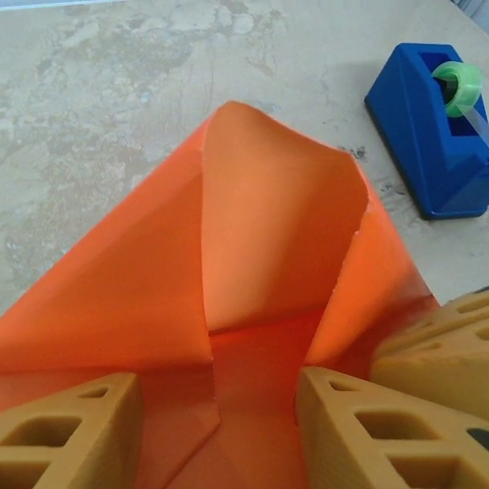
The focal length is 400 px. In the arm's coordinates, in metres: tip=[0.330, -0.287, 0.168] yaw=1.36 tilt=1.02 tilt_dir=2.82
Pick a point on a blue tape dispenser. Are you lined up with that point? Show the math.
Blue tape dispenser: pixel (436, 153)
Spot straight below the gripper: (216, 386)
Gap right in the picture ≈ 0.200 m
Gap up in the picture ≈ 0.212 m
Picture right, in the arm's axes = (cos(yaw), sin(yaw)) = (cos(1.36), sin(1.36)) = (0.209, 0.978)
Picture up, in the arm's axes = (-sin(yaw), cos(yaw)) = (-0.978, 0.209)
Move = gap right × picture right + gap up × picture up = 0.200 × (0.209, 0.978) + 0.212 × (-0.978, 0.209) = (-0.166, 0.240) m
Target = tip + move = (0.330, -0.287) + (-0.166, 0.240) = (0.164, -0.047) m
Distance to move = √((-0.166)² + 0.240²) = 0.292 m
Lined up (within 0.02 m)? 0.292 ≥ 0.02, so no
